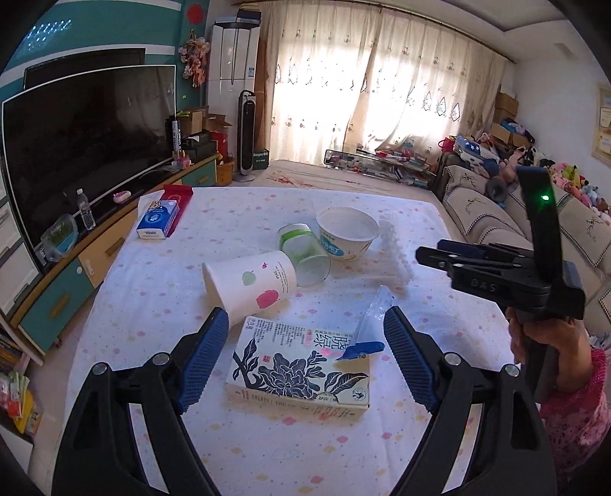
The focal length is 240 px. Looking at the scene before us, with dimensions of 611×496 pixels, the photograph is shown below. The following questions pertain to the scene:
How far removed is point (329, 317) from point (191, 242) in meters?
0.23

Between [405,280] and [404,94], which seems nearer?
[405,280]

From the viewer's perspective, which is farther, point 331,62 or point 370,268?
point 331,62

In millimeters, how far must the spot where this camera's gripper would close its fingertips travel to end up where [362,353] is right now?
79

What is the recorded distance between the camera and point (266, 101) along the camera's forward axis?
2.37m

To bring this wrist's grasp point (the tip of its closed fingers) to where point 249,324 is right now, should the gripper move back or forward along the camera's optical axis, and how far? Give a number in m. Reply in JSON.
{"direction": "forward", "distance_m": 0.072}

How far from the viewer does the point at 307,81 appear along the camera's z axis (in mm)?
2196

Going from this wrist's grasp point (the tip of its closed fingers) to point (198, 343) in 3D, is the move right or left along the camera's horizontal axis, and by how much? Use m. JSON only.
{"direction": "left", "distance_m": 0.042}

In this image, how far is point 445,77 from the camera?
5.820 feet

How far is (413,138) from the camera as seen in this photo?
2.37 meters

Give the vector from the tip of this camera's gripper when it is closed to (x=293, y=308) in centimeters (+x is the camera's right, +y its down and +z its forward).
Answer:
(-1.0, 3.0, 13.0)

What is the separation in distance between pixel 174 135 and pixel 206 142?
1.061 ft

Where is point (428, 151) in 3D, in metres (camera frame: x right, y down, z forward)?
(1.525, -1.217, 2.382)

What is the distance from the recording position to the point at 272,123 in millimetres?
2535

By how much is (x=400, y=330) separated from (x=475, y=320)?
0.27m

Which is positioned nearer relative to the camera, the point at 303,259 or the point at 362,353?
the point at 362,353

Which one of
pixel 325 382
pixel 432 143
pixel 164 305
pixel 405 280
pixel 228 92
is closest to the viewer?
pixel 325 382

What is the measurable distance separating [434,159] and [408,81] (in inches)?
39.54

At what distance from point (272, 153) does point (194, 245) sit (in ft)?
8.91

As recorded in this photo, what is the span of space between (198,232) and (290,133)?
2639 millimetres

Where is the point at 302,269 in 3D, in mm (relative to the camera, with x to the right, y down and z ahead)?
(-1, 20, 270)

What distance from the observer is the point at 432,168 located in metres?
2.34

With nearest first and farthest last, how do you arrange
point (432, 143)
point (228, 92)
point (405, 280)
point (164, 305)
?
point (164, 305), point (405, 280), point (228, 92), point (432, 143)

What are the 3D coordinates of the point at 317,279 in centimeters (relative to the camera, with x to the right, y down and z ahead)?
(1.7, 3.4, 28.7)

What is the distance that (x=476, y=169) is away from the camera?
1.73 m

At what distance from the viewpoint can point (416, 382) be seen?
0.07 m

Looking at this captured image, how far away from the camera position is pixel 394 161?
2313mm
